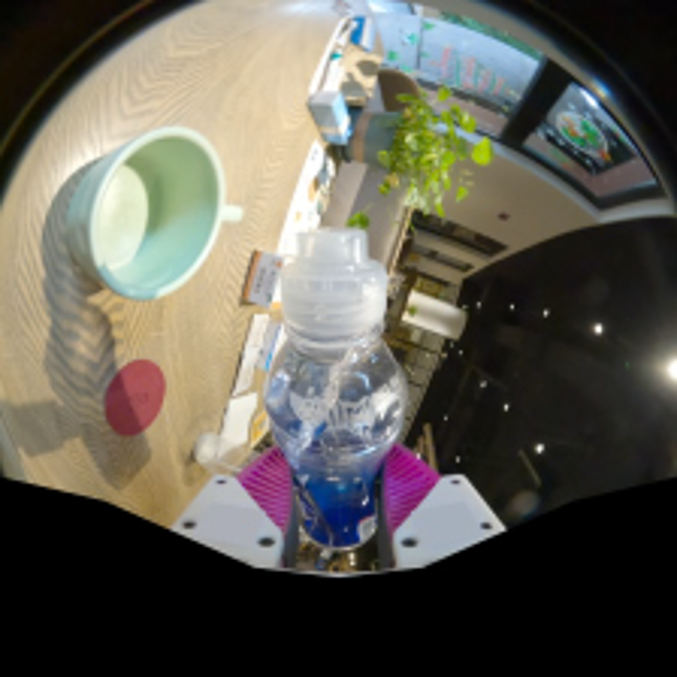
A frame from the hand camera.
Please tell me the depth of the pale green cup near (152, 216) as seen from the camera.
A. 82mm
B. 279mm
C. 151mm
C
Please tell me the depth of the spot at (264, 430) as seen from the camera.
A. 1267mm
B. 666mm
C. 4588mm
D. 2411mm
B
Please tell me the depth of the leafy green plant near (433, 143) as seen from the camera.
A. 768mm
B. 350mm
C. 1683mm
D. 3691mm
B
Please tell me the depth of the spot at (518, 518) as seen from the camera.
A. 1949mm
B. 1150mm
A
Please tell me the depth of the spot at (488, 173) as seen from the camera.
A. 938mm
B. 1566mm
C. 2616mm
B
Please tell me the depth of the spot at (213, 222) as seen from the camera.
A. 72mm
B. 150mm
B
